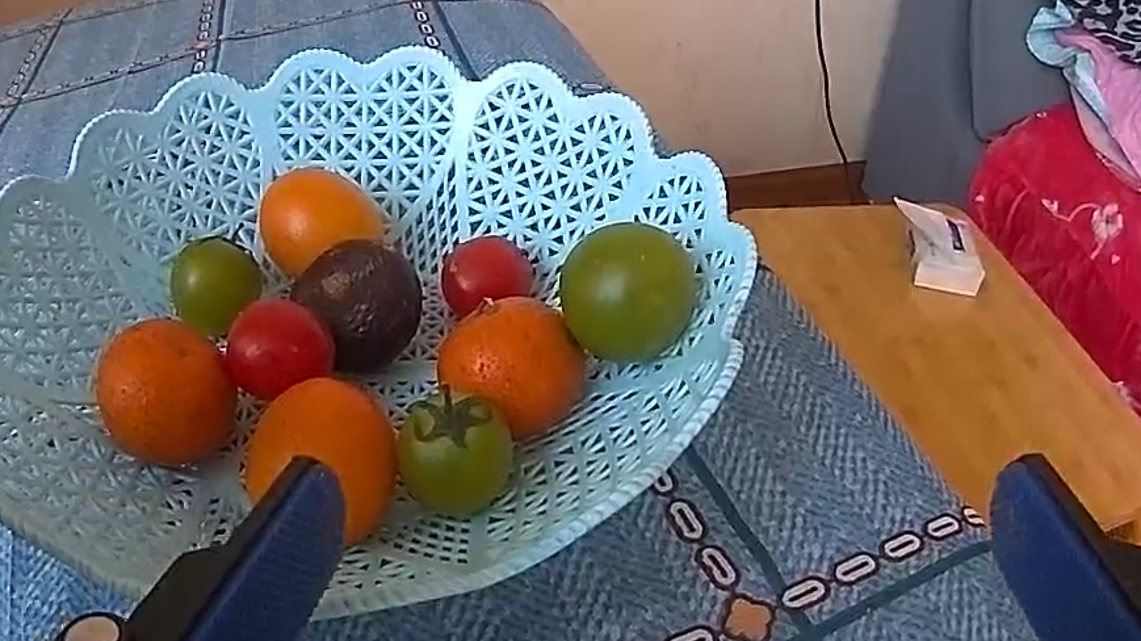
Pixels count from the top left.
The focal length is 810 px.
**If the wrist rolled 180 degrees so the camera is upside down, would the larger green tomato at [628, 293] show up to the left or right of the dark avocado?**
Left.

**With a horizontal ruler's zero at the left edge of the photo, which has the smaller reading, the dark avocado or the larger green tomato at [628, 293]?**
The dark avocado.

